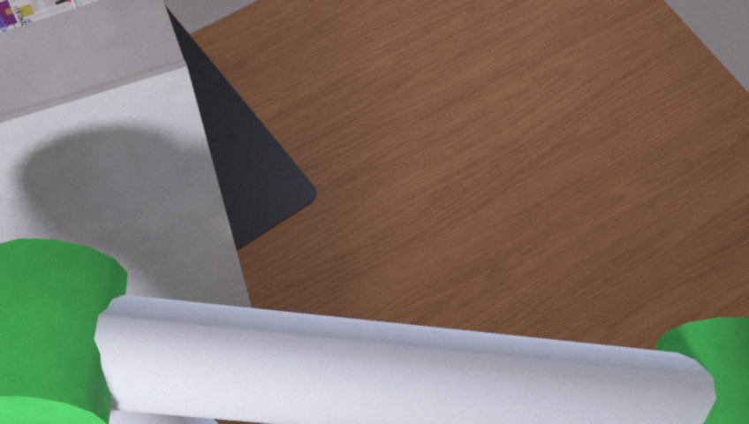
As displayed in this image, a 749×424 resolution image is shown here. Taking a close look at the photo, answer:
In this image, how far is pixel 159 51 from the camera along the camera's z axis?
3.215 ft

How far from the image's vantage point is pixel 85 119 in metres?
0.98

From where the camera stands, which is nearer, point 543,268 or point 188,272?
point 188,272

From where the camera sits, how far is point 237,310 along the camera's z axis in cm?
93.9

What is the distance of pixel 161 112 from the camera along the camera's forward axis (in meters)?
1.01

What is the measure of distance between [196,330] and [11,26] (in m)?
0.28

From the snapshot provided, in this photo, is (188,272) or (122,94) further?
(188,272)

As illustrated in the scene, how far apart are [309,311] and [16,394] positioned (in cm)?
75.5

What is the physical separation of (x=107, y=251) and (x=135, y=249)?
27 mm

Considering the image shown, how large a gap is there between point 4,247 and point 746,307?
97.2cm

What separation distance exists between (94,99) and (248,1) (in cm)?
169.9

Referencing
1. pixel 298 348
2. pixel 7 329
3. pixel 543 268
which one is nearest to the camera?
pixel 7 329

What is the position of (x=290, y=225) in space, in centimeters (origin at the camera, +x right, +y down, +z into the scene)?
(-10.6, 1.7, 164.0)

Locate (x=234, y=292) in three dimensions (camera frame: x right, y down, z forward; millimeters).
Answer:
(-140, 81, 1311)

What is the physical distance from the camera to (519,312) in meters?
1.57

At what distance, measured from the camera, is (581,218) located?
1.63 metres

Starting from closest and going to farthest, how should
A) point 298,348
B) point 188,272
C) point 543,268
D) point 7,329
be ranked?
point 7,329
point 298,348
point 188,272
point 543,268

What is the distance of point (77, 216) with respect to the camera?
109.4 centimetres

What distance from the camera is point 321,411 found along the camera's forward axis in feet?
3.05

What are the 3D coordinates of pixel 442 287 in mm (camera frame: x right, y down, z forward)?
(83, 92, 1593)

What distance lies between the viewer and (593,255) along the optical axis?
1.61m

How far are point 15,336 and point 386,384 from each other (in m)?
0.26

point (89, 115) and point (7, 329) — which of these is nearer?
point (7, 329)
